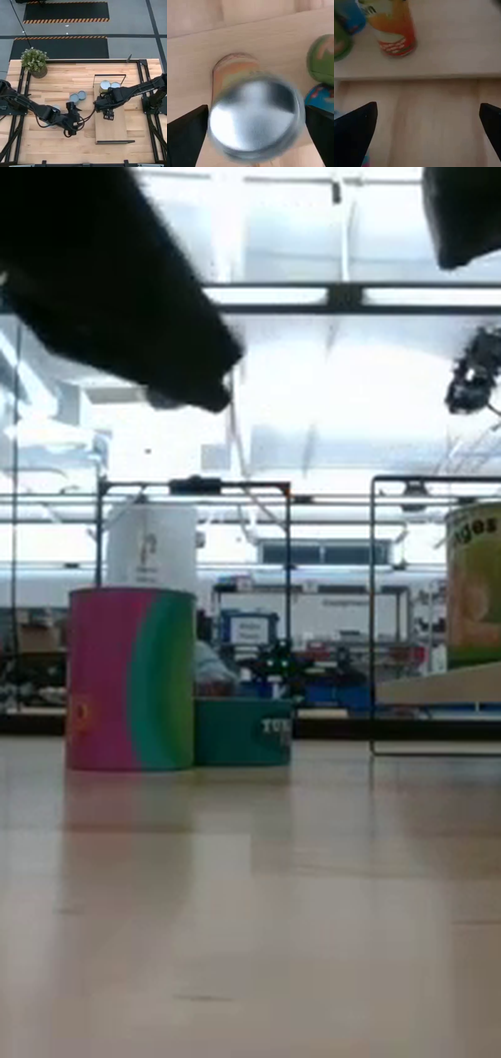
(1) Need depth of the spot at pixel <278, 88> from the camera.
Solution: 9.7 cm
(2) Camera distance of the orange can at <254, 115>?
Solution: 9.9 cm
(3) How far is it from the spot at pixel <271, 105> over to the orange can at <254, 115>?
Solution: 1.3 cm
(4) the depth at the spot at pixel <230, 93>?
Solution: 9.5 cm
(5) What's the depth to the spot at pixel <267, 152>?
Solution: 10.3 cm
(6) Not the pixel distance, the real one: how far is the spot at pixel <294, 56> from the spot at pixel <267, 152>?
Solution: 14.0 cm
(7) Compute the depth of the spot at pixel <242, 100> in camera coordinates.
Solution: 9.6 cm
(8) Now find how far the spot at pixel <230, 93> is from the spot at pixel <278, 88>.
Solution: 3.0 cm
